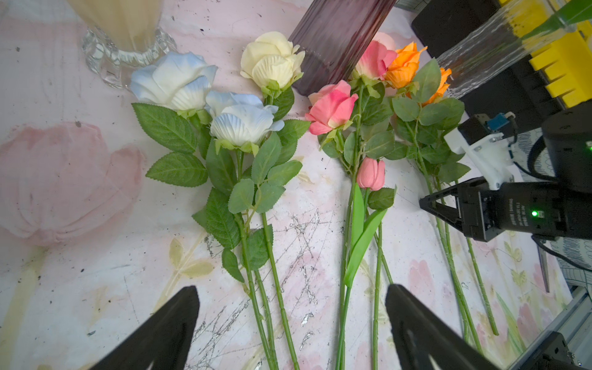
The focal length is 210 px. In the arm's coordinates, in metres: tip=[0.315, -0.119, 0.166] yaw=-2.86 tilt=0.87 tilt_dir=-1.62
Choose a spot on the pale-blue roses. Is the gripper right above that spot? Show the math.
Pale-blue roses: pixel (224, 111)
Going straight down, the gripper lands at: (245, 277)
Gap right in the image ~ -0.039 m
Gap up in the image ~ 0.141 m
Image right, in the arm's axes = (cos(yaw), sin(yaw)) = (cos(-2.86), sin(-2.86)) = (-0.961, -0.278)
Image up, in the arm's axes = (-sin(yaw), cos(yaw)) = (0.278, -0.961)
Move = gap right * image right + gap up * image up = -0.039 * (-0.961, -0.278) + 0.141 * (0.278, -0.961) = (0.077, -0.125) m
New position = tip + move = (0.315, -0.119) + (0.077, -0.125) = (0.392, -0.244) m
Distance to move = sqrt(0.077**2 + (-0.125)**2) = 0.147 m
Lined up (within 0.02 m)? 0.147 >= 0.02, so no
